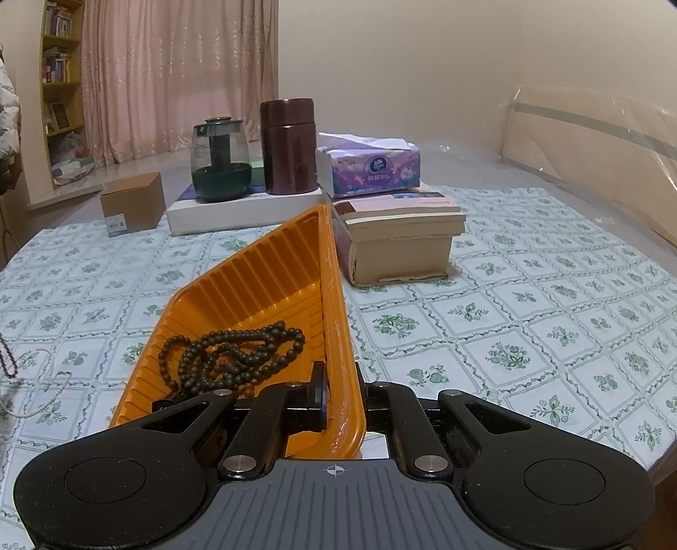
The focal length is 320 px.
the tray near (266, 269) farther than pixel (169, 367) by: 3.3 inches
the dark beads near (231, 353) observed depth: 10.8 inches
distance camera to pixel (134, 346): 12.5 inches
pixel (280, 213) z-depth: 24.2 inches
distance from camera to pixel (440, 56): 50.2 inches
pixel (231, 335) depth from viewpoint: 11.9 inches
